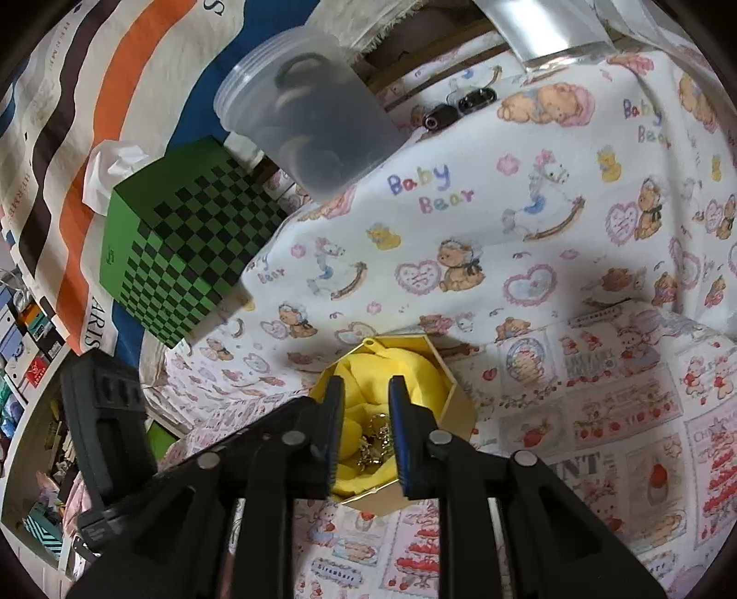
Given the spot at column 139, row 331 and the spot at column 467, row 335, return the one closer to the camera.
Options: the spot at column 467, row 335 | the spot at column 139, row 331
the spot at column 467, row 335
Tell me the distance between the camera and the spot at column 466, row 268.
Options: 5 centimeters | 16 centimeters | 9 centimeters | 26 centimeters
16 centimeters
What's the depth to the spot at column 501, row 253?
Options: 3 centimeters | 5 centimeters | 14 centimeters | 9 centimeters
14 centimeters
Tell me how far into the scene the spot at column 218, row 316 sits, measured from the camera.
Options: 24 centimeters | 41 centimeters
24 centimeters
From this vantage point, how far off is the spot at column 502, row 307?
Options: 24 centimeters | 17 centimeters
17 centimeters
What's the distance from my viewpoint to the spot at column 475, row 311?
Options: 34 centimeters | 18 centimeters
18 centimeters
